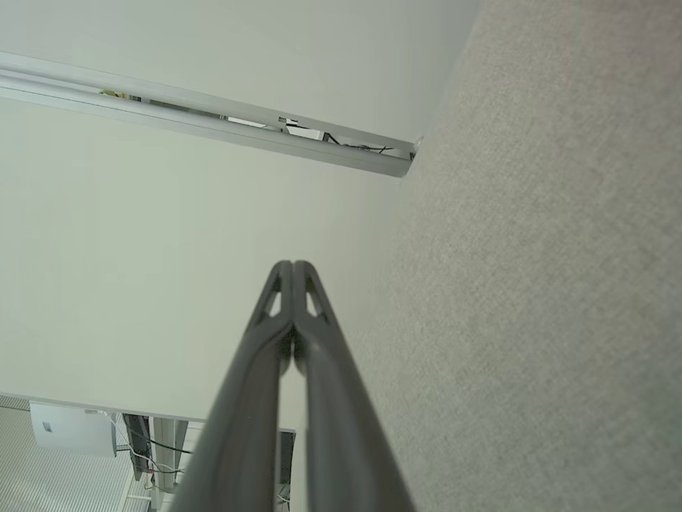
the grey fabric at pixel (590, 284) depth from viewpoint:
6.3 inches
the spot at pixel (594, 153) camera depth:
6.6 inches
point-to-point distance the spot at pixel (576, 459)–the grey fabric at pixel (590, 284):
2.8 inches
